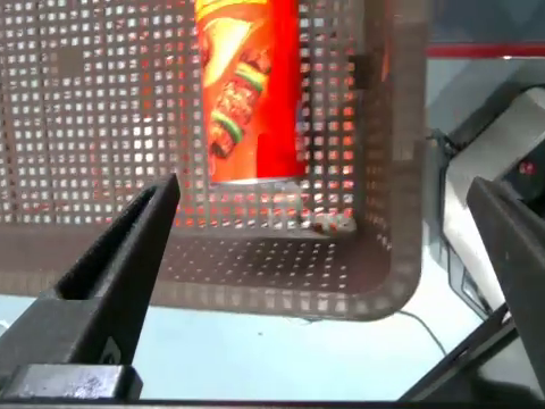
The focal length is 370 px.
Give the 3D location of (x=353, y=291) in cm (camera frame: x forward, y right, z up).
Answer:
(21.4, 4.7, -5.0)

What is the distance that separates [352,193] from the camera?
0.28m

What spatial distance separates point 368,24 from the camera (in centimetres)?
26.2

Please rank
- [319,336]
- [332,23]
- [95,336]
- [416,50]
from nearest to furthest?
[95,336] < [416,50] < [332,23] < [319,336]

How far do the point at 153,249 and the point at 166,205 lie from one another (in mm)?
16

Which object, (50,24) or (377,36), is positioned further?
(50,24)

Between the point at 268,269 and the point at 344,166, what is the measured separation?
98mm

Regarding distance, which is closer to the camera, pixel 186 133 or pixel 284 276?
pixel 284 276

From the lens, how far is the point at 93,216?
13.33 inches

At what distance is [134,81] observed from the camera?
12.61 inches

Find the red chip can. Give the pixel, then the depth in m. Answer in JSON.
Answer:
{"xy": [251, 92], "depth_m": 0.231}

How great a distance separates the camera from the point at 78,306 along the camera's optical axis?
0.265 ft

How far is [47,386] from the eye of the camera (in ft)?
0.21

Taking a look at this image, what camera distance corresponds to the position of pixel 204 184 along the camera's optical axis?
1.016 ft

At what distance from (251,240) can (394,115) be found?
145mm

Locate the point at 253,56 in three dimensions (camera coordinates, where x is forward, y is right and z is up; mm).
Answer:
(230, -10, 89)

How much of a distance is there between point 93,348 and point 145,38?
0.29m

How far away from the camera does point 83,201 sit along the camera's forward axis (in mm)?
341
